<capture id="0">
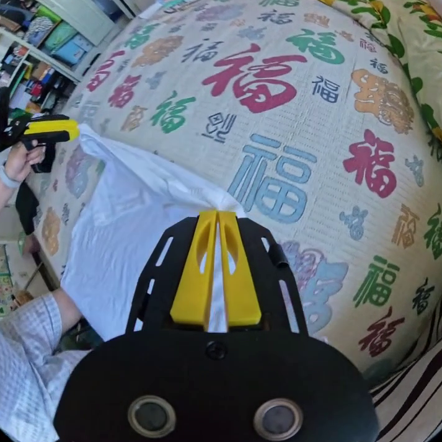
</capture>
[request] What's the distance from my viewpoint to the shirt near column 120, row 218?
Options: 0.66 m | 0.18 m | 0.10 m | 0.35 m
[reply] 0.35 m
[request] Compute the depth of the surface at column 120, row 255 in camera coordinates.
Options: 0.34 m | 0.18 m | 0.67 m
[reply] 0.34 m
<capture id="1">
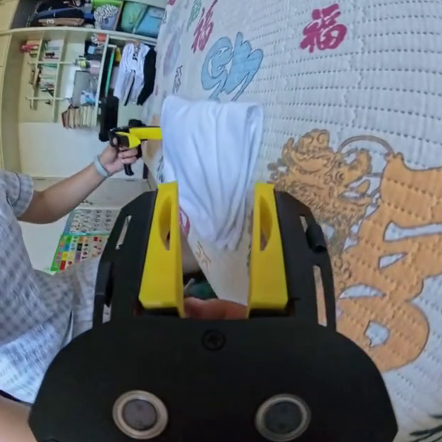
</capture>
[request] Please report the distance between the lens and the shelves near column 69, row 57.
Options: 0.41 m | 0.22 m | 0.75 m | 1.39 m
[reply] 1.39 m
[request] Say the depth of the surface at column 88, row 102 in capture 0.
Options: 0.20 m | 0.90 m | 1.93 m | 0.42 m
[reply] 0.42 m
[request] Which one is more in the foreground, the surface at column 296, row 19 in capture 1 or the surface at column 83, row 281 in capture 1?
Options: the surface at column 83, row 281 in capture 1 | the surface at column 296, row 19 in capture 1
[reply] the surface at column 296, row 19 in capture 1
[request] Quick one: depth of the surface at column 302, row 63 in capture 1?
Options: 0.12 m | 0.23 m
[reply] 0.12 m
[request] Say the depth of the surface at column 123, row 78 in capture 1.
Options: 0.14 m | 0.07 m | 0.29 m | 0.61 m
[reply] 0.61 m
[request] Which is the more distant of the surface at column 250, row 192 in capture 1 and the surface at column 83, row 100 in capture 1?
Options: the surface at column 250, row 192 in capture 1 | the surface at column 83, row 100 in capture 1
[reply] the surface at column 83, row 100 in capture 1
